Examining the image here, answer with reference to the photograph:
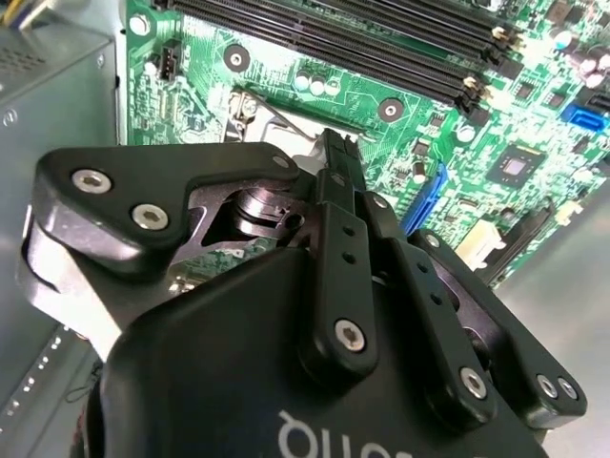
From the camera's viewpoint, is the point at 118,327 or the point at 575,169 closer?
the point at 118,327

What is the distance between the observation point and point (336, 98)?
0.594 feet

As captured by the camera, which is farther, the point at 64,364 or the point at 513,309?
the point at 513,309

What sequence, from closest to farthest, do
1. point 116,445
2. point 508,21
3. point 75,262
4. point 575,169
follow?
point 116,445, point 75,262, point 508,21, point 575,169

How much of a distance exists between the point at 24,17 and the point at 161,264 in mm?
152

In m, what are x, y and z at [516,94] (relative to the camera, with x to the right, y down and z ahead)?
(0.098, -0.061, 0.172)

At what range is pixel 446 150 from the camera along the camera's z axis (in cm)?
19.3

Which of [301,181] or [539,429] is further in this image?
[301,181]

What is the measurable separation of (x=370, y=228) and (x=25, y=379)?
19.3cm

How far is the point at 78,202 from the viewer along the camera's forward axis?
0.07m

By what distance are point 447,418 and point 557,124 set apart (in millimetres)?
167

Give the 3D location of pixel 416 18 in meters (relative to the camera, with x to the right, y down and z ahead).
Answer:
(0.046, -0.084, 0.151)

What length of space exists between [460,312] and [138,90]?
0.577 feet

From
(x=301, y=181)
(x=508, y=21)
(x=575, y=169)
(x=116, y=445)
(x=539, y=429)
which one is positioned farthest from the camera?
(x=575, y=169)

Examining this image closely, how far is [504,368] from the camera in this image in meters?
0.10

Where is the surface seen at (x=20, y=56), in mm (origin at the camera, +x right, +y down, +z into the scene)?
(-109, -66, 144)

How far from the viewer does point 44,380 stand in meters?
0.20

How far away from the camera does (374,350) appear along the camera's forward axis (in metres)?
0.07

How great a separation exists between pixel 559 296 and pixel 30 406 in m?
0.32

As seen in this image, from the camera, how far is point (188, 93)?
18.5cm

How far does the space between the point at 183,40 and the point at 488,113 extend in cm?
13.7

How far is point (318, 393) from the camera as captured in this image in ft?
0.21

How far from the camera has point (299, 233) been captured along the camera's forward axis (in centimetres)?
11.3
